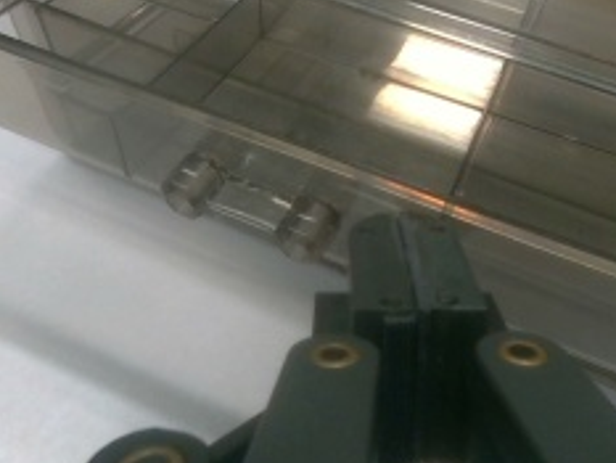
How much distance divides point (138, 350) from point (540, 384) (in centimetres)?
15.3

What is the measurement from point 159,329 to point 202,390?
0.027 meters

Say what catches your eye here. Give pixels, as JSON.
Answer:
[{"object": "handle", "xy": [252, 205]}]

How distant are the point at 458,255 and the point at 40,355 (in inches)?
6.05

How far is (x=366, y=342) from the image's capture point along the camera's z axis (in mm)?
73

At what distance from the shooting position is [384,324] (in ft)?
0.252

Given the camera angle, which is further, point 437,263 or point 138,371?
point 138,371

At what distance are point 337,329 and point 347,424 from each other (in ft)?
0.075

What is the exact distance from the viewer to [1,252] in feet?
0.699

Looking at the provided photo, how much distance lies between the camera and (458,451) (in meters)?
0.080

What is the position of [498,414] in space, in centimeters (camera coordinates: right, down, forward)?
(2.2, 2.1, 6.4)

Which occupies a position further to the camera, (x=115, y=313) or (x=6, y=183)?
(x=6, y=183)

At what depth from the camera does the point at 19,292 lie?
0.204 meters

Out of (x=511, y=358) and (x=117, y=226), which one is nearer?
(x=511, y=358)

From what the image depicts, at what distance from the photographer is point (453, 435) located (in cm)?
8.0

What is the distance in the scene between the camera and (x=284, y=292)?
0.676 feet

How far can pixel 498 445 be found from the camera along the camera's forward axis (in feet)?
0.213

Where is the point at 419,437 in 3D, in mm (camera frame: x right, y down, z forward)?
(16, 29, 81)
